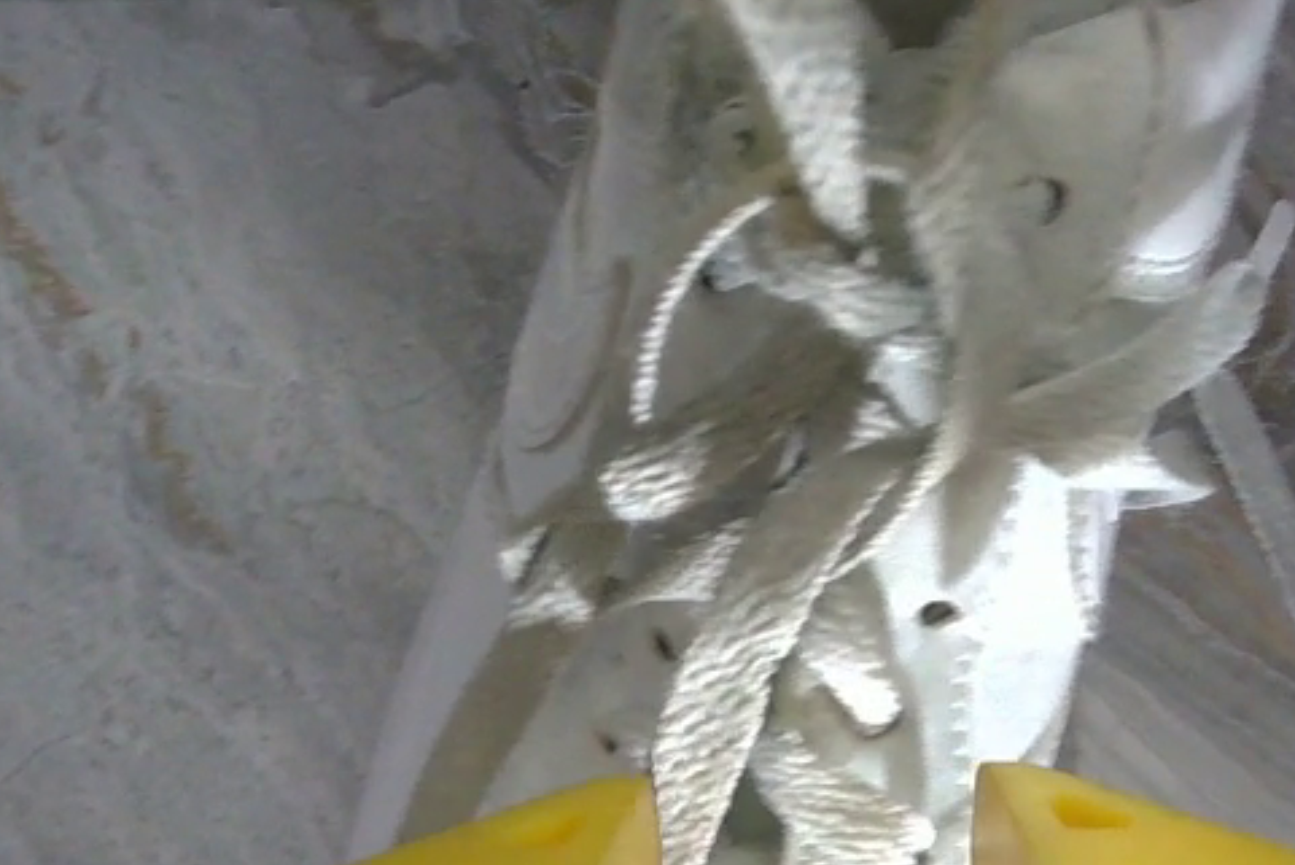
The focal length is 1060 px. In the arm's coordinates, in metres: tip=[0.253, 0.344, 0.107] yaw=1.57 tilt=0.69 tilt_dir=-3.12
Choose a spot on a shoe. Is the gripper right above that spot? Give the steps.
Shoe: at (876, 300)
Going straight down, the gripper lands at: (819, 815)
Offset right in the image ≈ 0.006 m
Offset up in the image ≈ 0.039 m
Image right, in the arm's axes = (cos(yaw), sin(yaw)) = (cos(1.57), sin(1.57)) = (0.001, 1.000)
Image up, in the arm's axes = (-sin(yaw), cos(yaw)) = (-1.000, 0.001)
Move = offset right * image right + offset up * image up = 0.006 * (0.001, 1.000) + 0.039 * (-1.000, 0.001) = (-0.039, 0.006) m
New position = tip + move = (0.253, 0.344) + (-0.039, 0.006) = (0.214, 0.350) m
Distance to move = sqrt((-0.039)^2 + 0.006^2) = 0.039 m
Lined up (within 0.02 m)? 0.039 >= 0.02, so no
